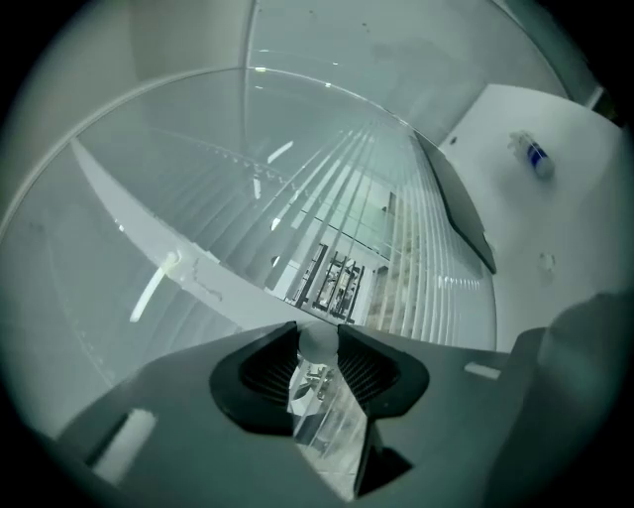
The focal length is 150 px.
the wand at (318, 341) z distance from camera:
10.6 centimetres
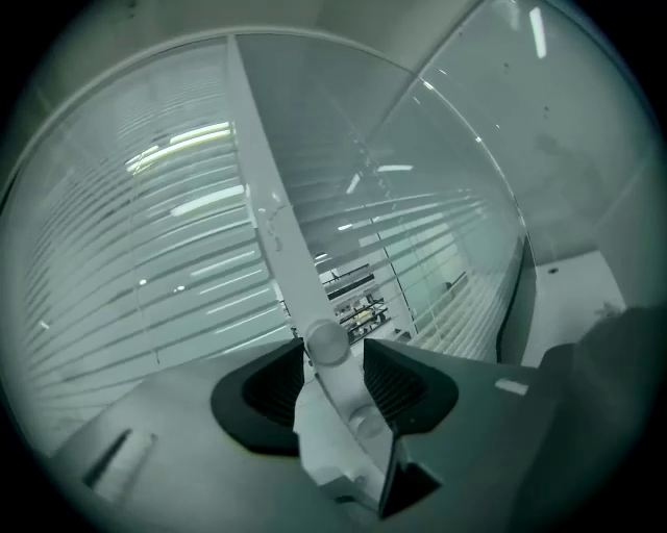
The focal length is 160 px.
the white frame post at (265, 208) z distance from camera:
12.3 centimetres
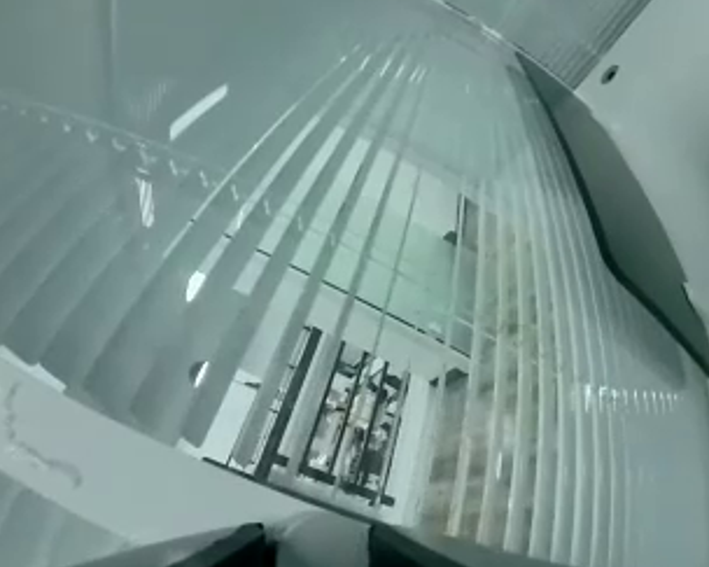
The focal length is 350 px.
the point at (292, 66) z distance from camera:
34.5 centimetres
